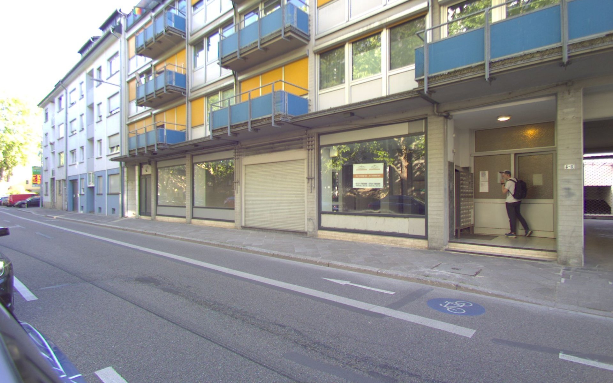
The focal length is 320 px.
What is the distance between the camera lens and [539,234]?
8.59 m

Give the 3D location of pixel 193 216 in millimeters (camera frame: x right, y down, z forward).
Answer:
(-5291, 1230, 15643)

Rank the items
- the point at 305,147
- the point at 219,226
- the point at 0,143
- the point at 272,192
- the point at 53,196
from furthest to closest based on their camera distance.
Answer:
the point at 0,143, the point at 53,196, the point at 219,226, the point at 272,192, the point at 305,147

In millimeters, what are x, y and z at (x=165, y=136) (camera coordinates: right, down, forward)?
(-6459, -2498, 15073)

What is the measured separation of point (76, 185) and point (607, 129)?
37.4m

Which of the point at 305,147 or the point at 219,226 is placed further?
the point at 219,226

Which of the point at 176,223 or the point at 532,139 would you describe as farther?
the point at 176,223

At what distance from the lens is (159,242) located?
1099 cm

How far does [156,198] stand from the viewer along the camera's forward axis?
18.3 m

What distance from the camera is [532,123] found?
8.63 meters

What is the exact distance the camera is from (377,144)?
9.79 m

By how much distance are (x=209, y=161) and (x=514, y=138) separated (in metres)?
11.7

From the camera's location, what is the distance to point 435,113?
7.83 metres

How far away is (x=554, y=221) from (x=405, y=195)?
36.9 ft

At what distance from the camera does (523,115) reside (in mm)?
8080

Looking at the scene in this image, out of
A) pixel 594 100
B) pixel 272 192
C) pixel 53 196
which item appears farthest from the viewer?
pixel 53 196

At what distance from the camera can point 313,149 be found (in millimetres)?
10399

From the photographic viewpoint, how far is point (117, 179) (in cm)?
2252

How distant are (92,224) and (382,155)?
657 inches

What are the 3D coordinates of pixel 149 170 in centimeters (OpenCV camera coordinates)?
(-909, -116, 1905)

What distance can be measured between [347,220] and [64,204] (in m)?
34.9

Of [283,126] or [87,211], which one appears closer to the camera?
[283,126]

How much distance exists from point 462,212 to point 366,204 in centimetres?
1209
